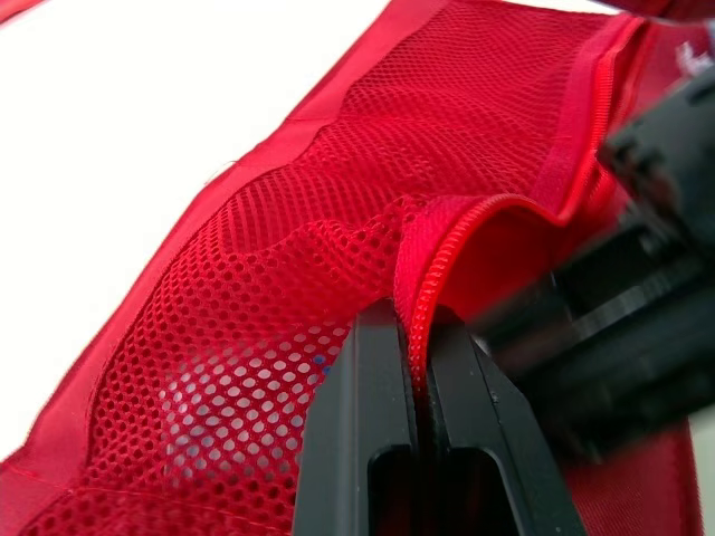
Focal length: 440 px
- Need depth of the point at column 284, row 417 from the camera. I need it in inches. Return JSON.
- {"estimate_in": 4.0}
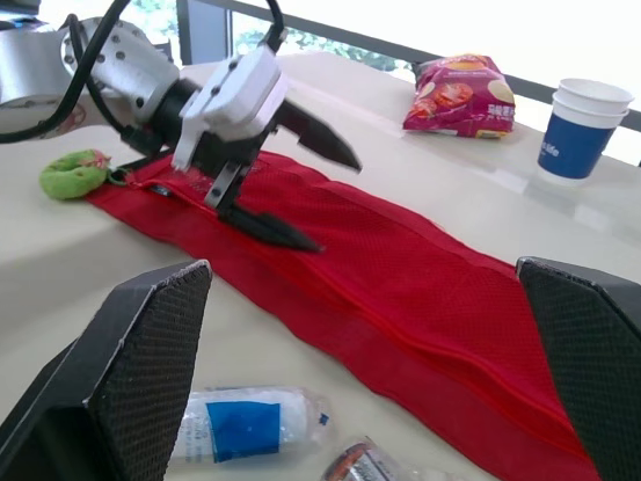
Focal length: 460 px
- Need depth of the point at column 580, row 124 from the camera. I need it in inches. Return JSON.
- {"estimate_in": 18.6}
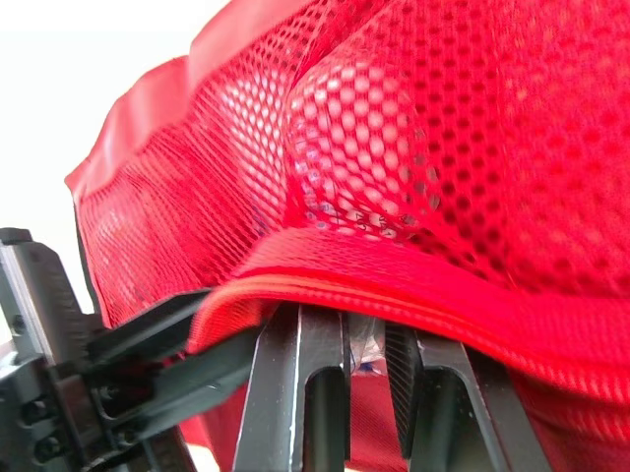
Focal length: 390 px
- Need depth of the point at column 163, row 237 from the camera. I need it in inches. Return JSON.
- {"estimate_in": 6.7}
